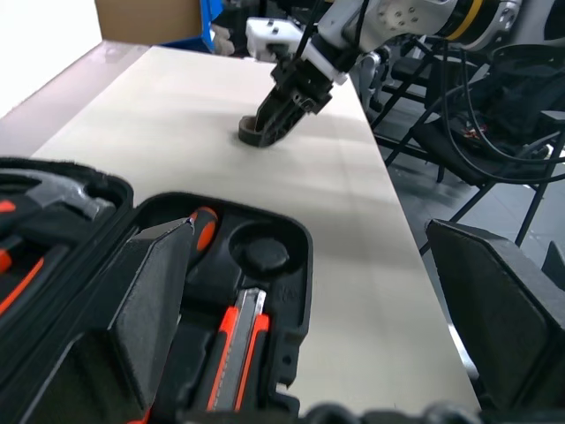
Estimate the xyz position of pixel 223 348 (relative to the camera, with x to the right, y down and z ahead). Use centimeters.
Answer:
(-3.3, 7.6, 19.6)

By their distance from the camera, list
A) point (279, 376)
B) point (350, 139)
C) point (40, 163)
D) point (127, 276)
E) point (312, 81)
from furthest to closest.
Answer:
1. point (350, 139)
2. point (312, 81)
3. point (40, 163)
4. point (279, 376)
5. point (127, 276)

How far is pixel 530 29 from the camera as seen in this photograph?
27.1cm

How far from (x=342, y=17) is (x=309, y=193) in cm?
16.9

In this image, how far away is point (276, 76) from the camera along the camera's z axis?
363 mm

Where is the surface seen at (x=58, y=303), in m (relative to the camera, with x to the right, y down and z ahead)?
(-0.123, 0.049, 0.191)

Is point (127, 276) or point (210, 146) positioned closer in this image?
point (127, 276)

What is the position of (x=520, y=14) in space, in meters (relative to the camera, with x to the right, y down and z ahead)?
(0.190, -0.160, 0.273)

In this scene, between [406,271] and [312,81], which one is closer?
[406,271]

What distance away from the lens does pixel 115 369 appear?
0.061 meters

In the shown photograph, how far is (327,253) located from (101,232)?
0.170m

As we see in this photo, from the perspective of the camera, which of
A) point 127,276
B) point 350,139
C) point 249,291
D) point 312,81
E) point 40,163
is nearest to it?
point 127,276

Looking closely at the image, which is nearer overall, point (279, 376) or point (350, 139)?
point (279, 376)

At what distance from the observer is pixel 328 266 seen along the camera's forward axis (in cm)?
27.9

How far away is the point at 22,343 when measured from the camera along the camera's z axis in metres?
0.171

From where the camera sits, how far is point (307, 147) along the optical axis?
1.396 ft

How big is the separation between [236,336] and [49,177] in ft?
0.659

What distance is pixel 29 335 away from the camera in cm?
17.5

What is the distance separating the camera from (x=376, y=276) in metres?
0.277

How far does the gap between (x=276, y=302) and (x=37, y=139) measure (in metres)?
0.314

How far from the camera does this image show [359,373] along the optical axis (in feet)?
0.702

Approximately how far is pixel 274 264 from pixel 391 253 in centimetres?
11.3

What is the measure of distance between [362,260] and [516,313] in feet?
0.740
